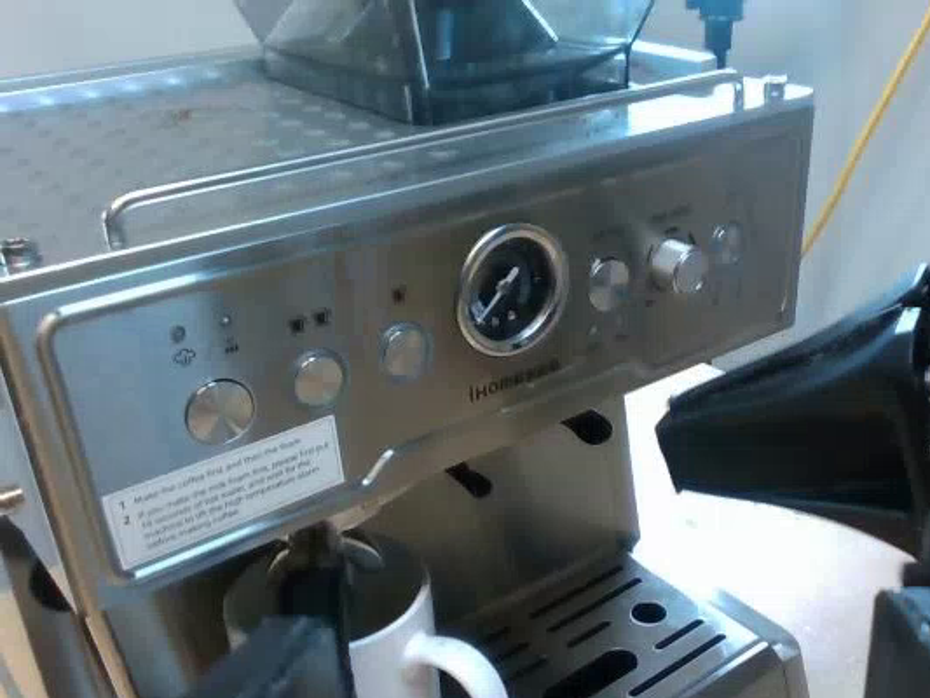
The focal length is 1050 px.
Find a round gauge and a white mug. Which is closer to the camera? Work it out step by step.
Round gauge: at (513, 292), depth ≈ 35.2 cm
White mug: at (396, 650), depth ≈ 40.6 cm
Depths: 35.2 < 40.6
Closer to the camera: round gauge
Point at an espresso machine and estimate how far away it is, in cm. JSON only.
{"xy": [351, 278], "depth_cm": 30.7}
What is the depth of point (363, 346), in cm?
31.8
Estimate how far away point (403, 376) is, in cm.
33.2
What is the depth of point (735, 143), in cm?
38.8
